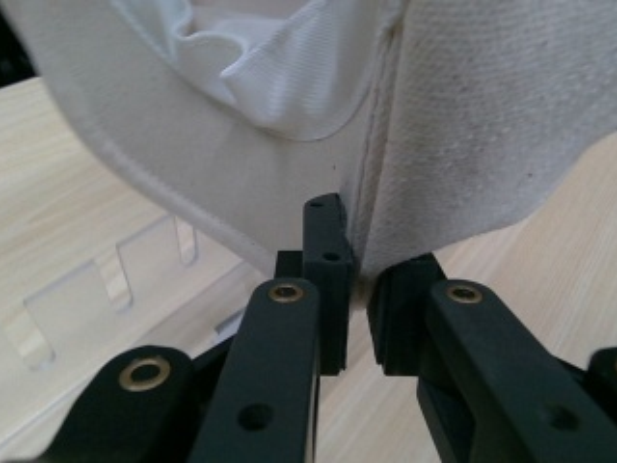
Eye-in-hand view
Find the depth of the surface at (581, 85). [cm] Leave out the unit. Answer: 6.6
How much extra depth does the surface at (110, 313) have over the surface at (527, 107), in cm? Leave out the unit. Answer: 12.7
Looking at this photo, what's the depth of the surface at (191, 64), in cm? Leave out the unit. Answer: 16.5
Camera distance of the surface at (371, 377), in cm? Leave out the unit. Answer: 21.6
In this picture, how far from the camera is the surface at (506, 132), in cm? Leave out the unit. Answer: 7.0
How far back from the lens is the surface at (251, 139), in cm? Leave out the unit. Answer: 16.4
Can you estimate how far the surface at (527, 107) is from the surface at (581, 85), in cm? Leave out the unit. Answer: 0.9
